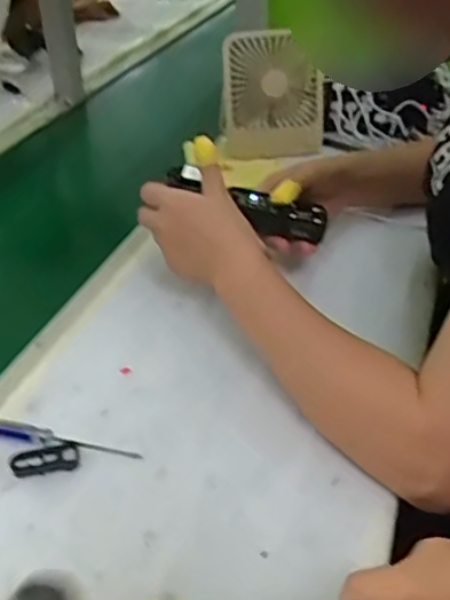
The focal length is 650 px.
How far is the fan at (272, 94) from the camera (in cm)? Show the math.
Endpoints: (272, 29), (272, 158)
Actual size ≈ 17.6 cm
Size in the image = 158 - 29 = 129 px
Depth = focal length · actual size / size in the image = 650 · 17.6 / 129 = 88.7 cm
